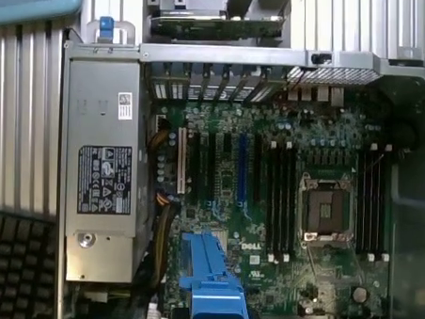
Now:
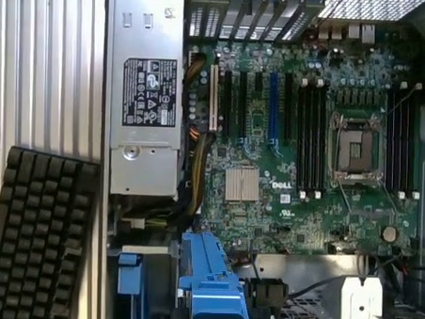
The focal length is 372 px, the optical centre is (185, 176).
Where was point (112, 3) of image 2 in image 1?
[66, 89]
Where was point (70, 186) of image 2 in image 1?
[38, 250]
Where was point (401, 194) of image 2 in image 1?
[371, 256]
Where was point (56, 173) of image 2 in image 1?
[25, 236]
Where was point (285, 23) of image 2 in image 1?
[251, 90]
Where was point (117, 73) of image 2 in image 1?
[72, 160]
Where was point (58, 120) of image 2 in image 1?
[28, 180]
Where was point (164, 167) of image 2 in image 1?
[119, 254]
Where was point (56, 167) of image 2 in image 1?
[25, 231]
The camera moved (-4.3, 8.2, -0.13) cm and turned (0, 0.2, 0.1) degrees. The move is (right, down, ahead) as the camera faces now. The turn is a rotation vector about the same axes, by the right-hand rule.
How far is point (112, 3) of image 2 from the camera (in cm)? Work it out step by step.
Same point in image 1: (66, 89)
Lens distortion: small
Corrected for the turn = (66, 89) rotated by (0, -0.2, -0.1) degrees = (64, 89)
Shift in y = 89 - 3 = 86 px
Pixels from centre = 89 - 176 = -87 px
Depth = (focal length * move down - pixels from centre * move ahead) / shift = (372 * 8.2 - (-87) * (-0.13)) / 86 = (3050.4 - 11.31) / 86 = 3039.09 / 86 = 35.3 cm
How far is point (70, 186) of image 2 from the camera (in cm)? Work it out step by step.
Same point in image 1: (38, 250)
Lens distortion: small
Corrected for the turn = (38, 250) rotated by (0, -0.2, -0.1) degrees = (37, 250)
Shift in y = 250 - 186 = 64 px
Pixels from centre = 250 - 176 = 74 px
Depth = (focal length * move down - pixels from centre * move ahead) / shift = (372 * 8.2 - 74 * (-0.13)) / 64 = (3050.4 - (-9.62)) / 64 = 3060.02 / 64 = 47.8 cm
